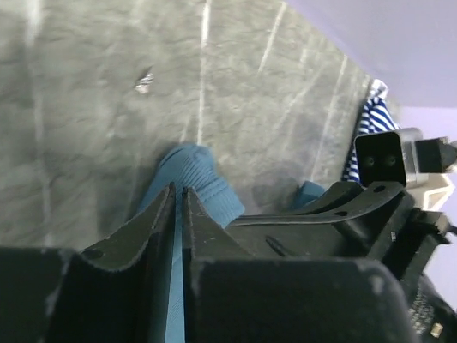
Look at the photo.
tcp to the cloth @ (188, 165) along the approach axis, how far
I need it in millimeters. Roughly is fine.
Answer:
18 mm
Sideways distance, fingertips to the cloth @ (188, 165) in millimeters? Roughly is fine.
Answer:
4 mm right
